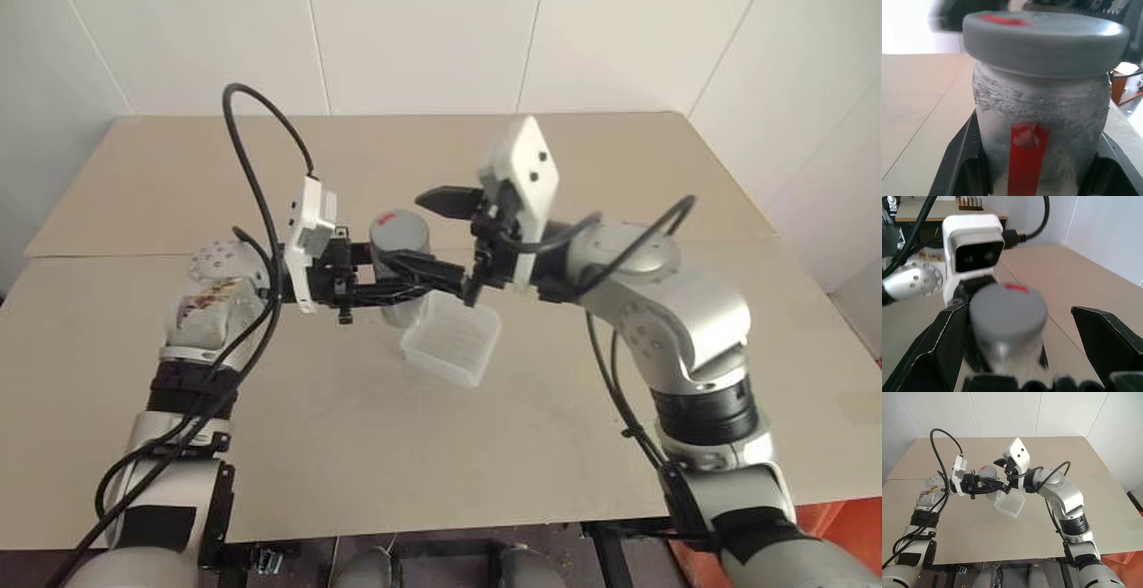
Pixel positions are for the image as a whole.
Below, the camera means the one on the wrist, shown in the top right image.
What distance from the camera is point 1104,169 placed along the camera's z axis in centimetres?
6.2

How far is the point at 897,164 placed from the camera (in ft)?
0.821

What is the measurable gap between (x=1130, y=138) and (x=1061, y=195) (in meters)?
0.282

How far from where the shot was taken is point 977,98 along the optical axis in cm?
5.9

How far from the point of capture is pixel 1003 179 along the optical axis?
0.063 m

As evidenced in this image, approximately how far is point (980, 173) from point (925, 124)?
0.307 meters

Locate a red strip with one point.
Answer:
[1026,158]

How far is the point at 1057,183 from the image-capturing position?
0.061 metres

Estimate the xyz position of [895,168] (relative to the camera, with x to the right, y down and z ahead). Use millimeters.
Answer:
(-166, 100, 244)

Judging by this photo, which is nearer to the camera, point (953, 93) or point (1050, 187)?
point (1050, 187)

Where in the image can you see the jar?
(1041, 142)

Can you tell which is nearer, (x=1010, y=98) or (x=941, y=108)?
(x=1010, y=98)

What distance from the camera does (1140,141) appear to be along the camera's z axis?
0.918 ft

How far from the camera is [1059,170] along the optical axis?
5.9cm

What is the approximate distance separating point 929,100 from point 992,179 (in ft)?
1.253

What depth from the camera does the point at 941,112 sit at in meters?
0.362

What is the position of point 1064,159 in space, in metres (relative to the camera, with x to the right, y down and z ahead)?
(0.017, 0.020, 0.057)
